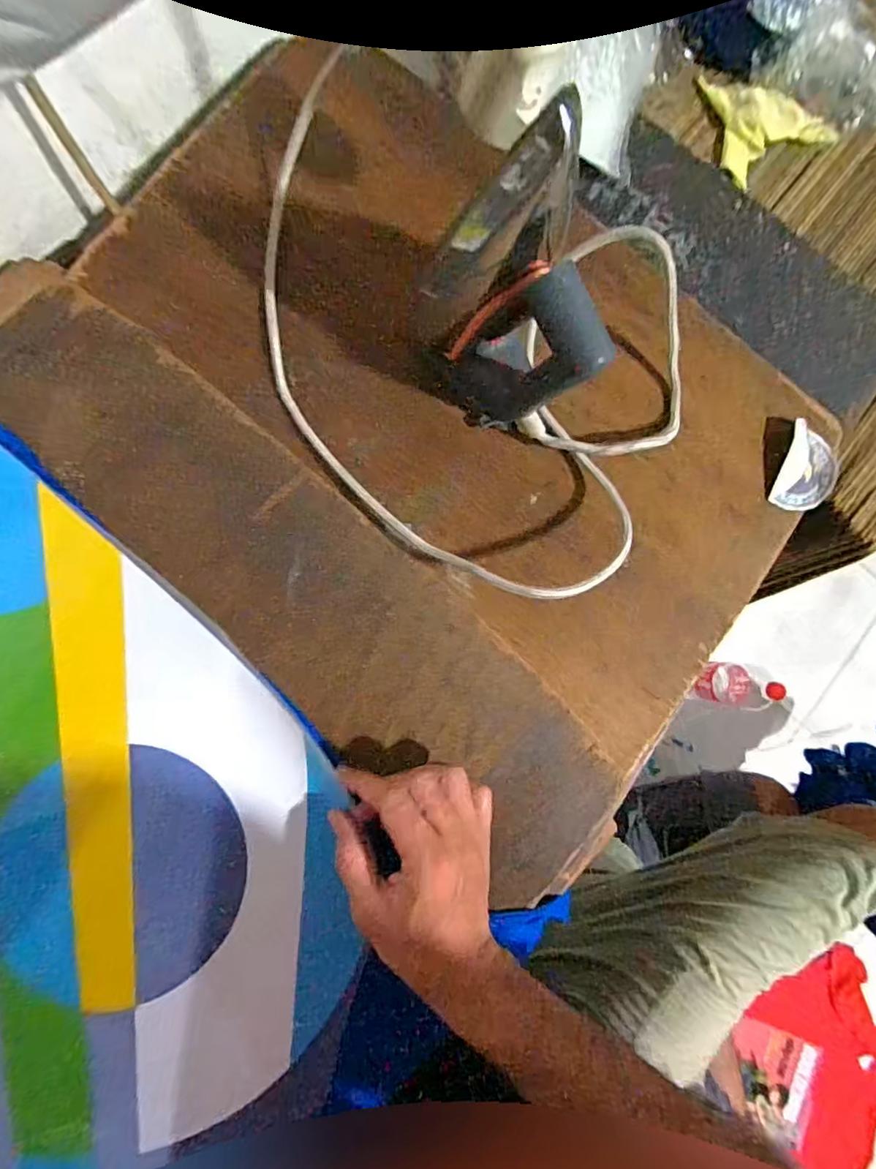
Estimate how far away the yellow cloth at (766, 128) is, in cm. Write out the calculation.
Opposite edges: (695, 78), (747, 179)
True span: about 9.8 cm
Span in the image = sqrt((747 - 695)^2 + (179 - 78)^2) = 114 px
Focal length: about 570 px
Depth = focal length * true span / span in the image = 570 * 9.8 / 114 = 49.0 cm
